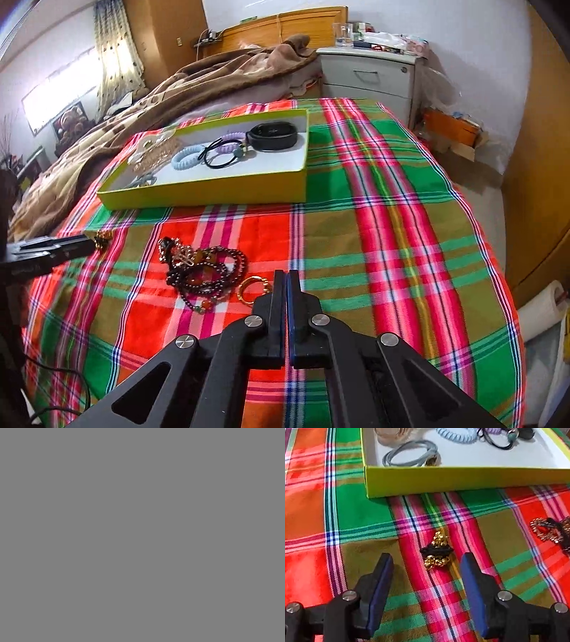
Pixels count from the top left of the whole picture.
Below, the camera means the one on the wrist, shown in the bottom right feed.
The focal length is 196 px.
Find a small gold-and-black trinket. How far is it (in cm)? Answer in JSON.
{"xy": [437, 554], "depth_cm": 13.2}
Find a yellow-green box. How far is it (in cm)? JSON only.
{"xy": [461, 479], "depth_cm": 16.2}
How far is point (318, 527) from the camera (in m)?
0.131
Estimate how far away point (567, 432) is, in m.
1.117
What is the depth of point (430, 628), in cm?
10.9
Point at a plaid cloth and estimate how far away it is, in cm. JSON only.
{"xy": [301, 511], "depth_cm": 13.6}
